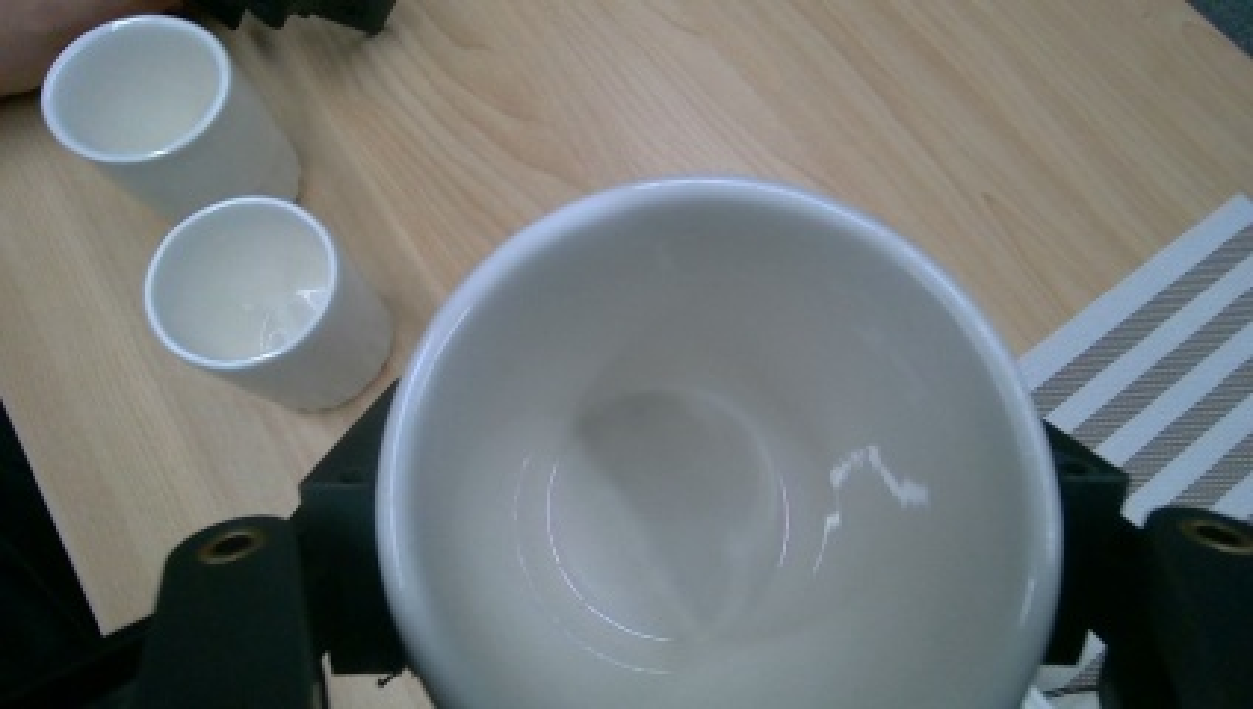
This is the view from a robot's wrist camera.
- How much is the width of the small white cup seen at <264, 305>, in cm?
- approx. 5.8 cm
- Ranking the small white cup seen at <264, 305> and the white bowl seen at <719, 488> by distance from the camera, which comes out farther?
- the small white cup
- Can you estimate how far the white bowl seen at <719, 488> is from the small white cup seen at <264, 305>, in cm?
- approx. 22.5 cm
